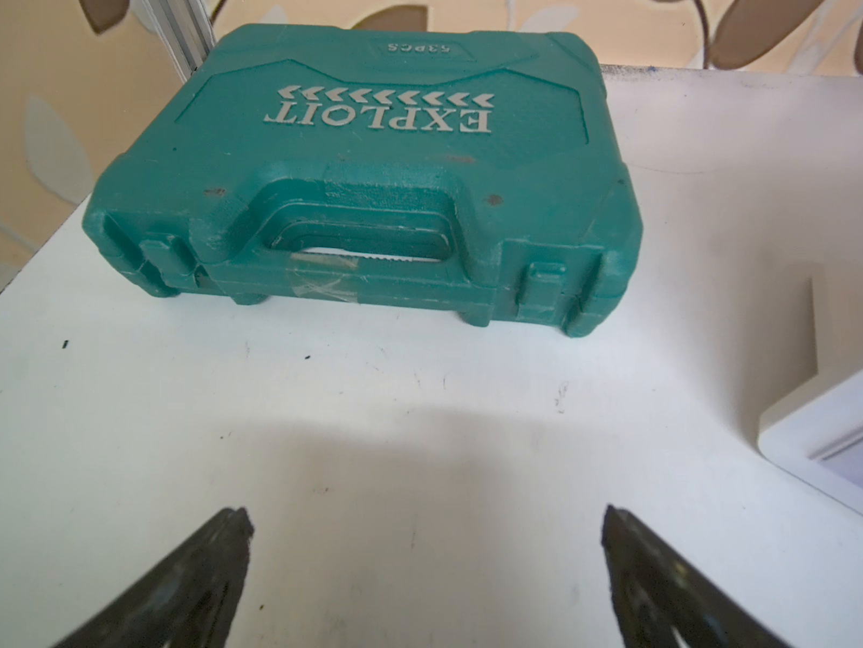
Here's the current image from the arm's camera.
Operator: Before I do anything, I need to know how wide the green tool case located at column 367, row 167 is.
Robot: 23.6 centimeters
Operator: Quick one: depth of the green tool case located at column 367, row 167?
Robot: 16.5 centimeters
